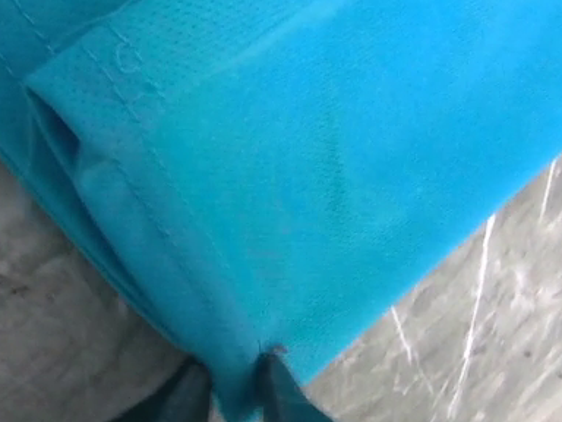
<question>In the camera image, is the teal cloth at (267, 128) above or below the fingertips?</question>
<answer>above</answer>
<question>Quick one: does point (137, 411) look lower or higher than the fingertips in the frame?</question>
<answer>lower</answer>
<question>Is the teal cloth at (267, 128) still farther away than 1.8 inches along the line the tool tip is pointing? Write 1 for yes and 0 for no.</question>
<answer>0</answer>
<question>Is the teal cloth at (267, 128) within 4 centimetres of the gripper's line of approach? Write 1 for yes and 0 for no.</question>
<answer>0</answer>
